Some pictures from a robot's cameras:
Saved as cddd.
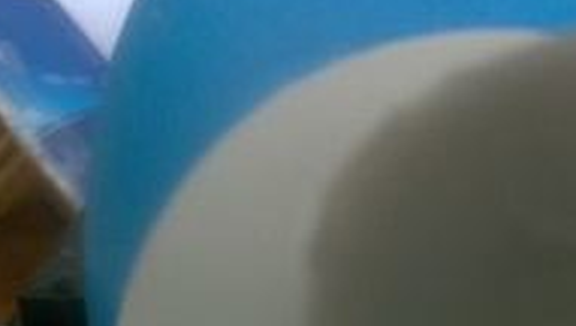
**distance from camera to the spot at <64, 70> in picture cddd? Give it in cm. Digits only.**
33.6

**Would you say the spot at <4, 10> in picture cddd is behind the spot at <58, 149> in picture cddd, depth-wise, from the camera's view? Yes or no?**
Yes

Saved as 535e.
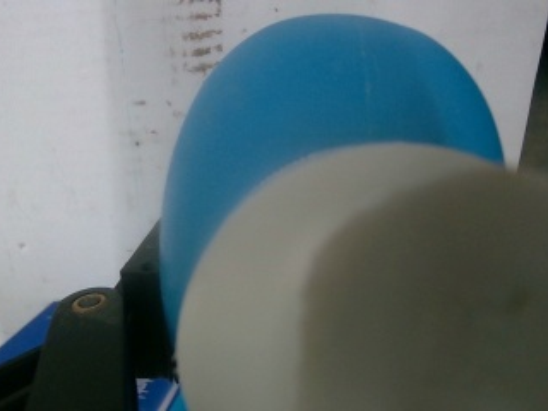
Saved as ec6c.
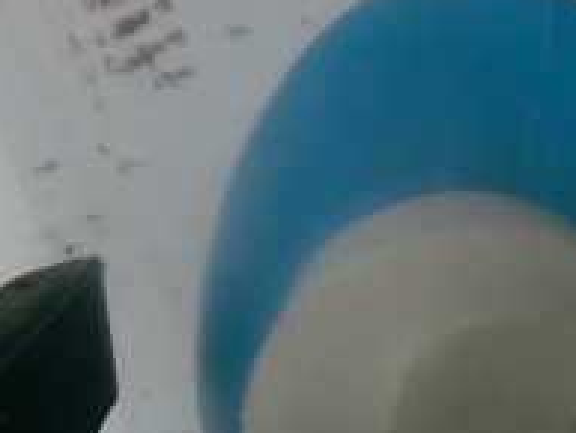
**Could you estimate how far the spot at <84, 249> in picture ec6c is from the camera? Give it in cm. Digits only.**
24.9

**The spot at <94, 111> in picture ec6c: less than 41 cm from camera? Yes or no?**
Yes

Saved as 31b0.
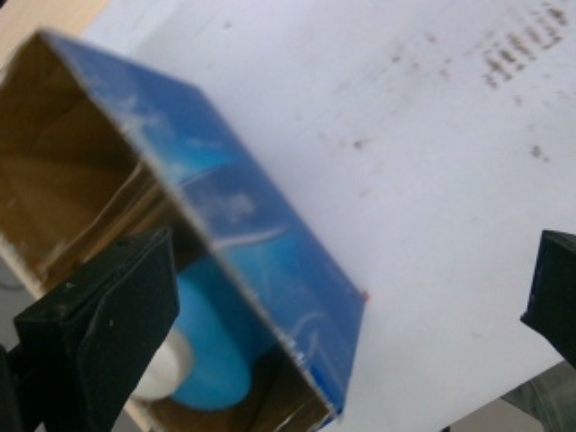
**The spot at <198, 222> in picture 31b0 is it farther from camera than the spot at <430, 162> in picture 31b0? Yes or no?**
No

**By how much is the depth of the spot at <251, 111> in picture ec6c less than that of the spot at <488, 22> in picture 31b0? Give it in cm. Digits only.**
7.1

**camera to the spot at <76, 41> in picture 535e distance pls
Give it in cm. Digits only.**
27.1

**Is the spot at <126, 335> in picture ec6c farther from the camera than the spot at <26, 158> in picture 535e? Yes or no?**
No

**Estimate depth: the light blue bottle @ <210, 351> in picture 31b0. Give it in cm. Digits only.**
20.1

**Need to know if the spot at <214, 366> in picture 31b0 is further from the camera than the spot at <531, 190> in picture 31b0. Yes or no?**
No

